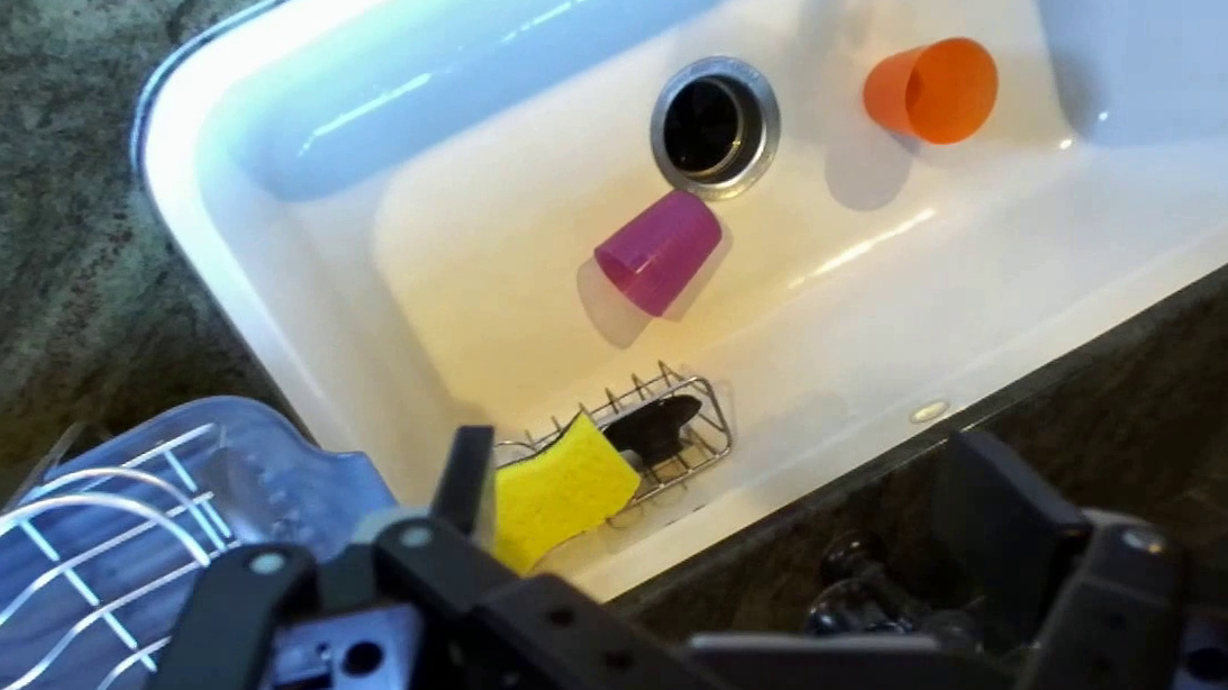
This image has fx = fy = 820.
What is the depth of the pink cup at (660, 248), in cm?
62.9
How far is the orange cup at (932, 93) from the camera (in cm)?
59.9
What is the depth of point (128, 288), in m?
0.402
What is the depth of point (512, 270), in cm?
65.8
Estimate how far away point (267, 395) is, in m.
0.438
